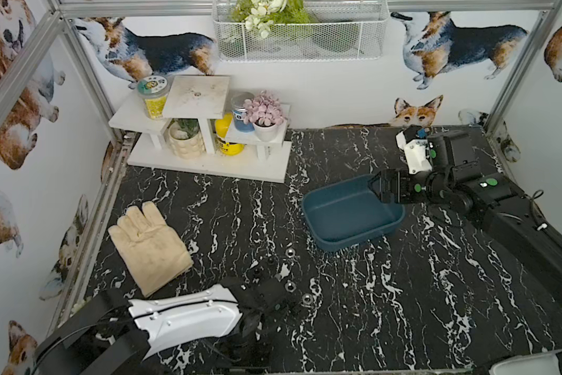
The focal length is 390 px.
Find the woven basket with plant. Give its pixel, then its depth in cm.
(187, 141), 110.5 cm
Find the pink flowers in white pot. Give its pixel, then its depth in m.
(262, 111), 0.912 m
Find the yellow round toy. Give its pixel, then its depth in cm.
(221, 127), 107.4 cm
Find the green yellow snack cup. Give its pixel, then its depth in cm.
(153, 88), 99.8 cm
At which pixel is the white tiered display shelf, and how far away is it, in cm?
(204, 127), 108.9 cm
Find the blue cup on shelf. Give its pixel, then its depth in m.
(238, 99), 0.987 m
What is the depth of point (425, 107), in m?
1.232
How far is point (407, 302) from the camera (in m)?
0.895
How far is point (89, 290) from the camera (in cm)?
91.4
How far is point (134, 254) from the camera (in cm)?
96.2
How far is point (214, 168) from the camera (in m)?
1.136
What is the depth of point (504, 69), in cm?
112.3
